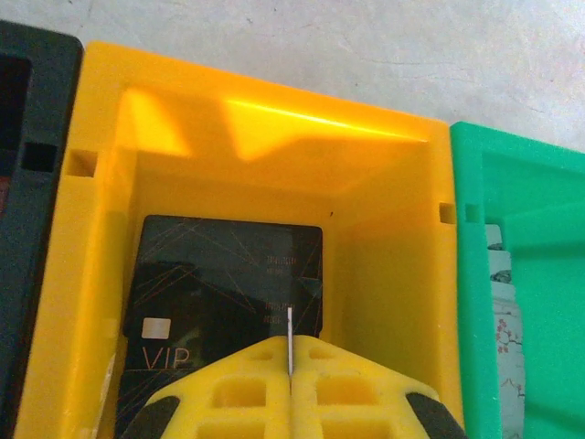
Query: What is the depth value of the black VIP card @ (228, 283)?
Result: The distance between the lens and the black VIP card @ (228, 283) is 6.5 inches.
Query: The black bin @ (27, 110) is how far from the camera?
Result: Measured from the camera, the black bin @ (27, 110) is 3.4 inches away.
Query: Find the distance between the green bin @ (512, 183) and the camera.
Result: The green bin @ (512, 183) has a depth from the camera of 6.4 inches.
